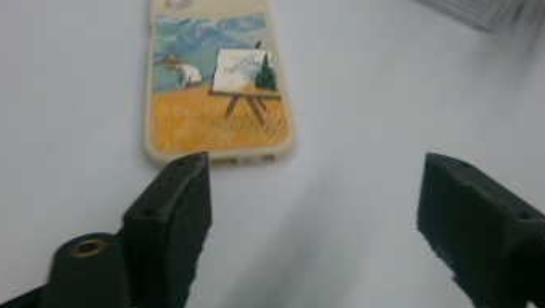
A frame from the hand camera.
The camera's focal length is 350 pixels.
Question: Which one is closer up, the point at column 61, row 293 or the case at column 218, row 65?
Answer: The point at column 61, row 293.

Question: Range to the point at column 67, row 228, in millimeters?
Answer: About 171mm.

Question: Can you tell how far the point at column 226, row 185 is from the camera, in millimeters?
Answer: About 189mm.

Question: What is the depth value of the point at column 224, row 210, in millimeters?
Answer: About 182mm.

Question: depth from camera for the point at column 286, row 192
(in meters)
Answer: About 0.190m.

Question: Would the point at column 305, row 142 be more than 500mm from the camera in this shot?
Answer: No.

